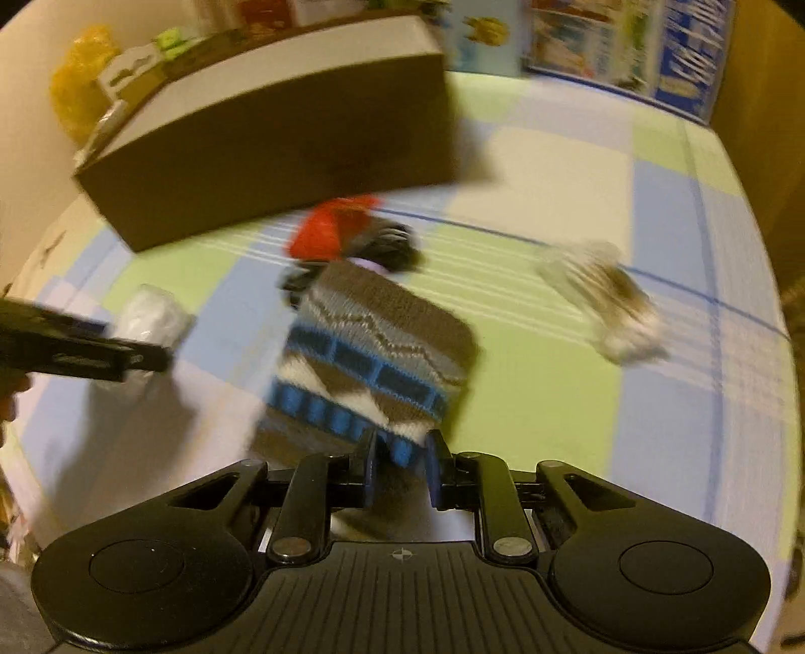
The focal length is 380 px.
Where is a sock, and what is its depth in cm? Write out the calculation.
Position in the image: (370, 352)
Edges: (283, 350), (446, 413)
Apparent size = sqrt((446 - 283)^2 + (413 - 350)^2) = 175 px
Actual size: about 8.0 cm
Depth = focal length * actual size / apparent size = 380 * 8.0 / 175 = 17.4 cm
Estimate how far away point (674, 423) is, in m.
0.172
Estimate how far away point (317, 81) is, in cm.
20.2
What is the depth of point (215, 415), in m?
0.210
